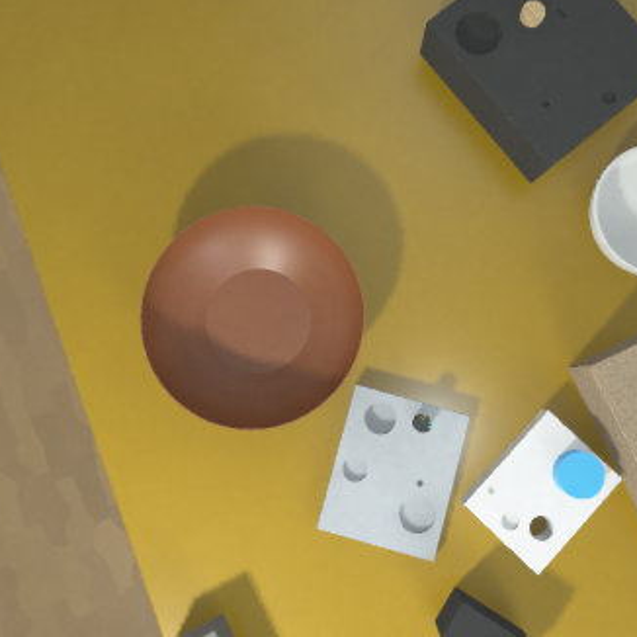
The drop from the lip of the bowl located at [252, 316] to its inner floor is 0.055 metres.
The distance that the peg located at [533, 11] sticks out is 0.010 metres.
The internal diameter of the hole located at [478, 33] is 0.044 metres.
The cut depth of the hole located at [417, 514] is 0.006 metres.
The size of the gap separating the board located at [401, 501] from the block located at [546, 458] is 0.013 metres.
